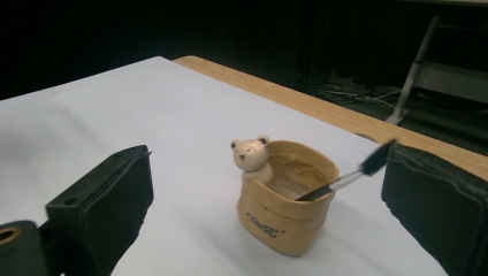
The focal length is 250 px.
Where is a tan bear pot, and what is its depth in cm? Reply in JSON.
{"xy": [283, 221], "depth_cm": 19.7}
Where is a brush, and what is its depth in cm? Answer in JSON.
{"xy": [330, 188], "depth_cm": 19.3}
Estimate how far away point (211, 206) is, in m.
0.275
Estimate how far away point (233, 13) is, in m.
1.485
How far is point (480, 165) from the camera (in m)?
0.345
